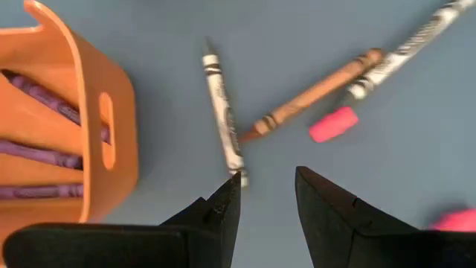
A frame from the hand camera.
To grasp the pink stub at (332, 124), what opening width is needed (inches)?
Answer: 0.5
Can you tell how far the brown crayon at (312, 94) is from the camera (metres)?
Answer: 0.134
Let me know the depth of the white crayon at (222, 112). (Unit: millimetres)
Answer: 141
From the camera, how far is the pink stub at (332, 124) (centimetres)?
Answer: 13.4
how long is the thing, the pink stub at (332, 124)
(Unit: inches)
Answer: 1.1
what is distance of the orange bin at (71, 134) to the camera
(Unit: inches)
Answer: 5.9
